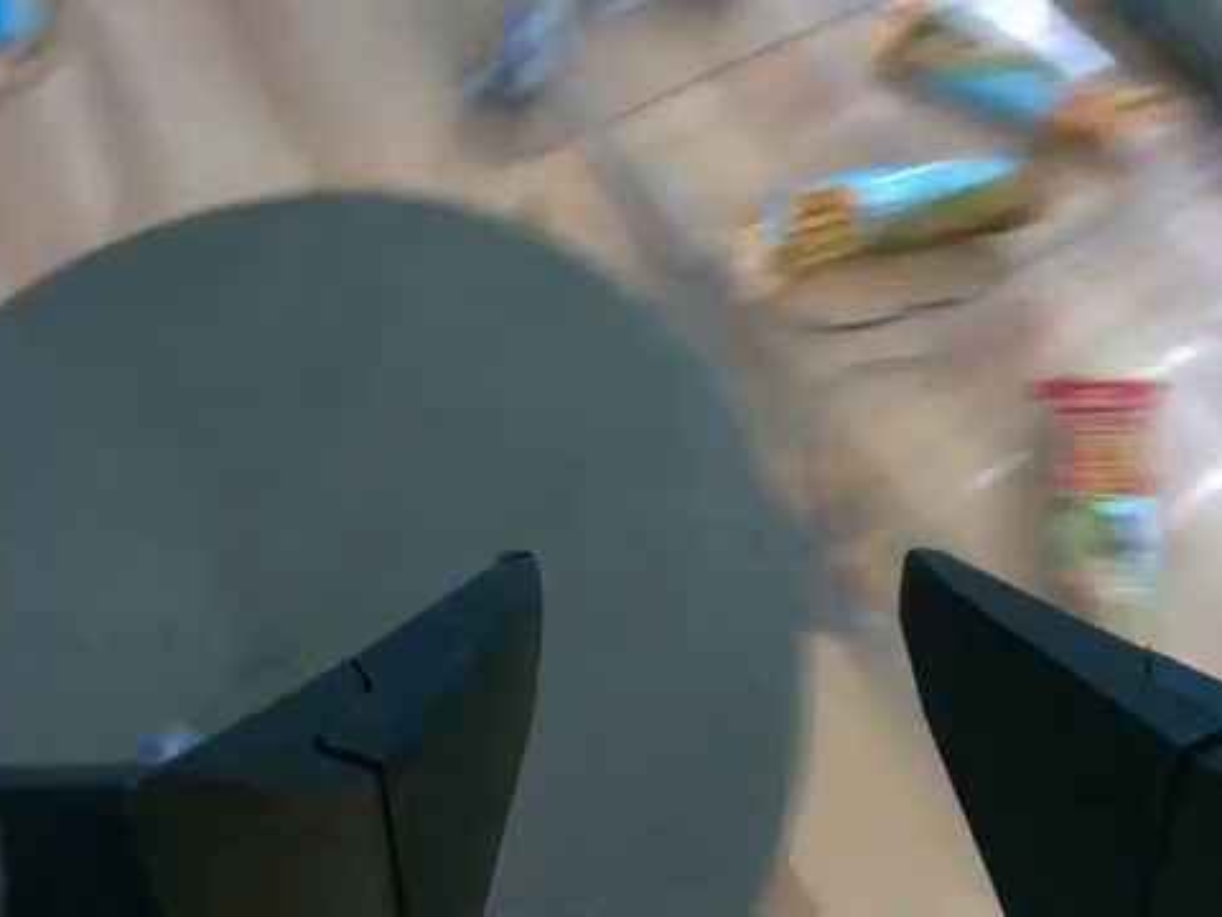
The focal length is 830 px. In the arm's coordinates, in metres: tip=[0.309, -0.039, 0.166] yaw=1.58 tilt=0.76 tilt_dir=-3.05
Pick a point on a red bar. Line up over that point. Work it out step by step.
Red bar: at (1101, 472)
Spot straight below the gripper: (738, 725)
Gap right in the picture ≈ 0.125 m
Gap up in the picture ≈ 0.080 m
Picture right, in the arm's axes = (cos(yaw), sin(yaw)) = (cos(1.58), sin(1.58)) = (-0.009, 1.000)
Picture up, in the arm's axes = (-sin(yaw), cos(yaw)) = (-1.000, -0.009)
Move = gap right × picture right + gap up × picture up = 0.125 × (-0.009, 1.000) + 0.080 × (-1.000, -0.009) = (-0.081, 0.124) m
Goal = tip + move = (0.309, -0.039) + (-0.081, 0.124) = (0.228, 0.085) m
Length of the move = √((-0.081)² + 0.124²) = 0.148 m
Lined up before moving (within 0.02 m)? 0.148 ≥ 0.02, so no
